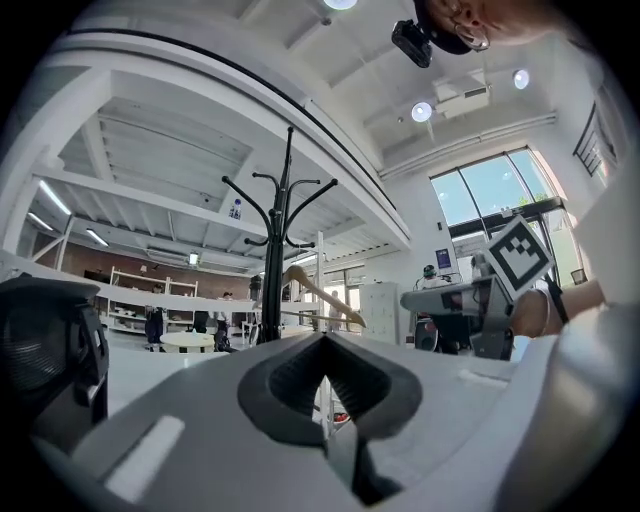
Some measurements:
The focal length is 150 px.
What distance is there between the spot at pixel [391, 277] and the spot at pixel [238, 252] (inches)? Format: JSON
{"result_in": 142.9}

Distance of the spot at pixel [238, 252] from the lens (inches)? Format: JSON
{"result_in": 47.5}

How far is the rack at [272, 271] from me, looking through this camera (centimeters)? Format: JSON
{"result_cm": 40.5}

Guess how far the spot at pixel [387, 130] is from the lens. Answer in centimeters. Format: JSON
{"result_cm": 329.5}

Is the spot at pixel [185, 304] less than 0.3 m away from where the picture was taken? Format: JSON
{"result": false}

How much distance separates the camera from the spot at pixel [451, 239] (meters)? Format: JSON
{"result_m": 2.950}

